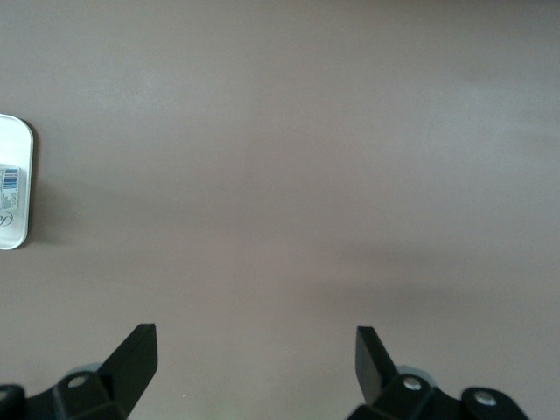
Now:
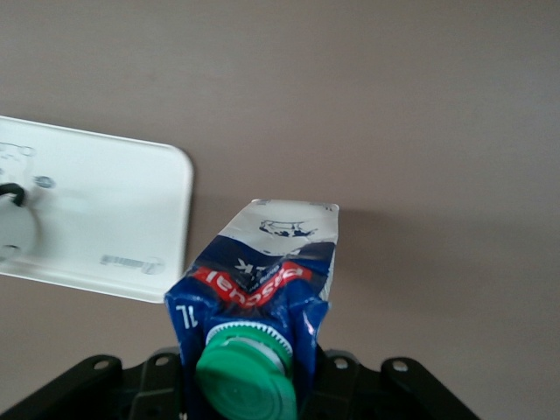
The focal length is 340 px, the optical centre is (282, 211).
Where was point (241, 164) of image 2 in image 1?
[76, 135]
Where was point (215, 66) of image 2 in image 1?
[51, 57]
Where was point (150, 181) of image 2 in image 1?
out of view
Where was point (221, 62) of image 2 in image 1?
[56, 54]
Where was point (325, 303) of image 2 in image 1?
moved
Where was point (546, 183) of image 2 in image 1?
[308, 153]
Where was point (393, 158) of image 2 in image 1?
[194, 132]
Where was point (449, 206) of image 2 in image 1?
[239, 170]
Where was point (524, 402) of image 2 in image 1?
[312, 328]
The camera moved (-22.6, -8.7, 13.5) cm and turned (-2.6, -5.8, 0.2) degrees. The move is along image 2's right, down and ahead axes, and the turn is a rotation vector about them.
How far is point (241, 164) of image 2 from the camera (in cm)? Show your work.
In image 1: (76, 135)
Lens distortion: small
With the camera's turn undone = (76, 135) rotated by (2.6, 5.8, -0.2) degrees = (118, 124)
Disparity in x = 118 - 241 = -123 px
Pixels from centre = 118 - 282 = -164 px
Depth = (focal length * move right - pixels from centre * move ahead) / disparity = (340 * (-22.6) - (-164) * 13.5) / (-123) = (-7684 - (-2214)) / (-123) = -5470 / (-123) = 44.5 cm
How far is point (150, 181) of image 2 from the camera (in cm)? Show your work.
In image 1: out of view, so can't triangulate
Estimated depth ~ 44.3 cm
